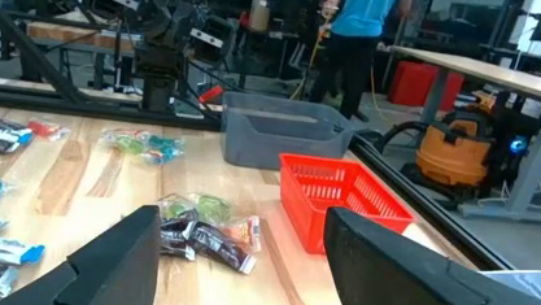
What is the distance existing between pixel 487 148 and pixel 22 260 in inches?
120.49

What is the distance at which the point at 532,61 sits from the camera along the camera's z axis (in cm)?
345.8

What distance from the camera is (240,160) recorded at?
626 millimetres

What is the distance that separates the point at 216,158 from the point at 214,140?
0.081m

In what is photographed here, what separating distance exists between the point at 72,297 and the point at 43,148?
1.834ft

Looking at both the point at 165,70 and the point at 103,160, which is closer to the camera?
the point at 103,160

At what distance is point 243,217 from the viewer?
483 millimetres

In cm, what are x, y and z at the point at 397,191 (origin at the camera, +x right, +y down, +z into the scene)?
(18.5, 5.8, 65.4)

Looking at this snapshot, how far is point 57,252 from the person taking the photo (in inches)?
13.83

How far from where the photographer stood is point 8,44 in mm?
717

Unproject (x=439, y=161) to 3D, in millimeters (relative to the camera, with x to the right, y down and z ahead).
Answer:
(1119, 63, 3001)

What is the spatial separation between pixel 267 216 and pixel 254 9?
340.5 centimetres

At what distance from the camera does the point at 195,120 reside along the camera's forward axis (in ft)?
2.434

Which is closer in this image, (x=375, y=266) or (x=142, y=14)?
(x=375, y=266)

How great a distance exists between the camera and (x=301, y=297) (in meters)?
0.375

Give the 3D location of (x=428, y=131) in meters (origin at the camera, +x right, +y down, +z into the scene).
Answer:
(1.093, -0.144, 3.118)

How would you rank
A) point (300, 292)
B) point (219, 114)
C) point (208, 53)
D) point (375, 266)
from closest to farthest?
point (375, 266), point (300, 292), point (208, 53), point (219, 114)

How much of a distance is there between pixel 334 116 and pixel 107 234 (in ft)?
2.292

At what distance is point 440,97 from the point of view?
3456mm

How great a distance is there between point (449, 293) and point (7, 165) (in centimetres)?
53.5

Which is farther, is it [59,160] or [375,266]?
[59,160]

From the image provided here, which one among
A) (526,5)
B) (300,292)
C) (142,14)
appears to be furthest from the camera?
(526,5)

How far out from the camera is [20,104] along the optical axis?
664mm
